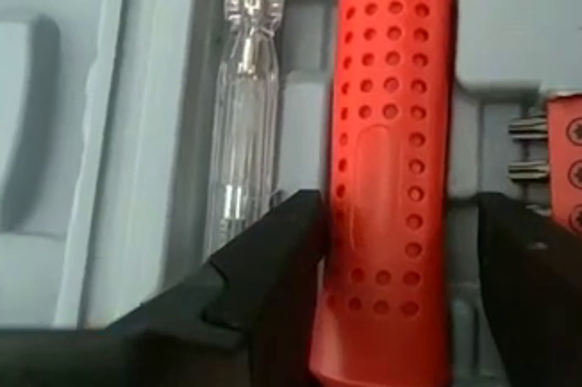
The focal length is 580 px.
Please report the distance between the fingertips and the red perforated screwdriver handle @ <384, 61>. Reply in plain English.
The red perforated screwdriver handle @ <384, 61> lies roughly 3.0 centimetres from the fingertips.
